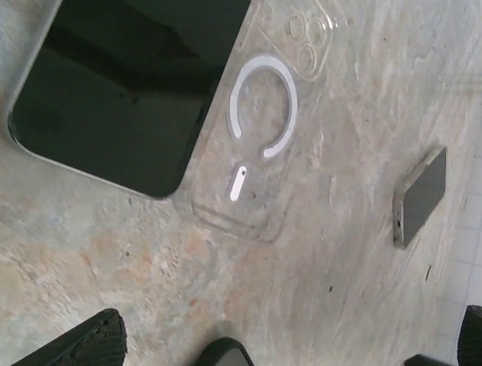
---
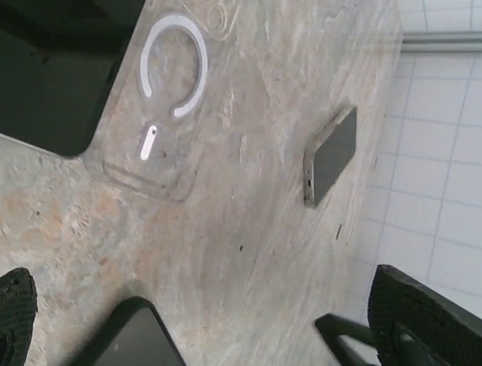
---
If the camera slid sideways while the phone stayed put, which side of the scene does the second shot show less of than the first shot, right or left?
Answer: left
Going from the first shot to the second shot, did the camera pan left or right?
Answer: right
